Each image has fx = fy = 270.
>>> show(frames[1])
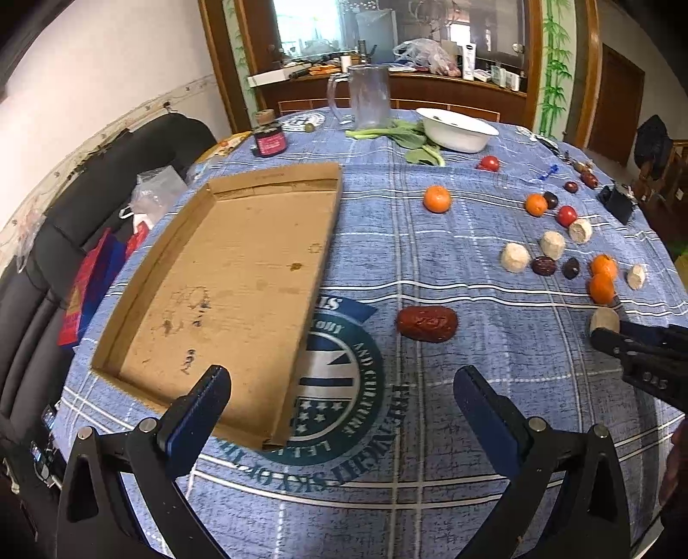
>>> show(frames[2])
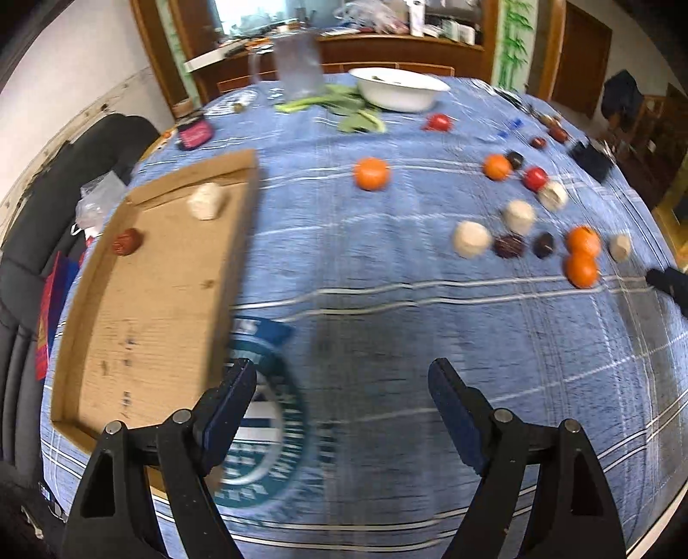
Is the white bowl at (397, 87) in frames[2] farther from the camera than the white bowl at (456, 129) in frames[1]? no
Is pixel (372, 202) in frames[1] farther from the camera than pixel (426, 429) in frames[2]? yes
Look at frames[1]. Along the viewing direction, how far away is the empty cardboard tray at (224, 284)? 0.239 m
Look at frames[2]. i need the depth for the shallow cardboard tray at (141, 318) 0.186 m
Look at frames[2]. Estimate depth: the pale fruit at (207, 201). 0.218 m
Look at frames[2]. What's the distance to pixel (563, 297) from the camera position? 0.162 m
